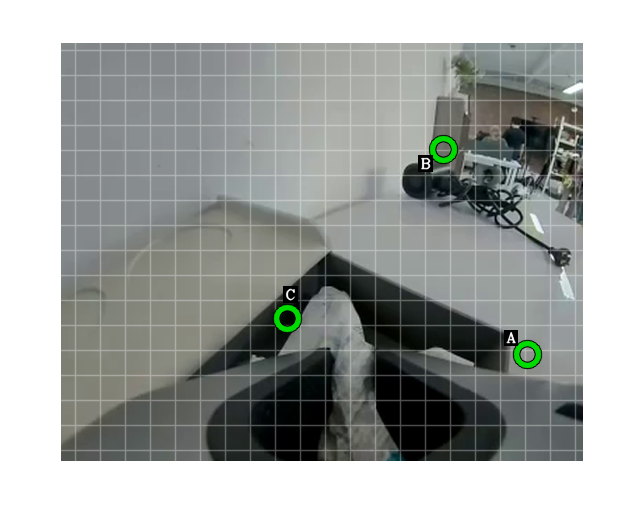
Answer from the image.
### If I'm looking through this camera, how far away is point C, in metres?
Relative to the camera, point C sits at a depth of 0.136 meters.

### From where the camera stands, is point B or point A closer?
Point B and point A differ in depth, and the closer of them is point A.

